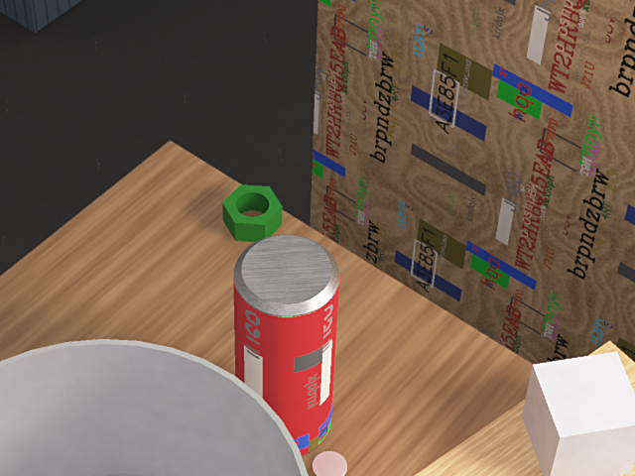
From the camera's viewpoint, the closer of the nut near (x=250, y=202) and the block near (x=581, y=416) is the block.
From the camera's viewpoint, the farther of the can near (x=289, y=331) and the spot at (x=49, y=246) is the spot at (x=49, y=246).
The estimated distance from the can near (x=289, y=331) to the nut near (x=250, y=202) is 8.6 inches.
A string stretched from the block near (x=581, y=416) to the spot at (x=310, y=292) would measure 6.7 inches.
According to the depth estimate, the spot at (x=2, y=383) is 30.0 inches from the camera.
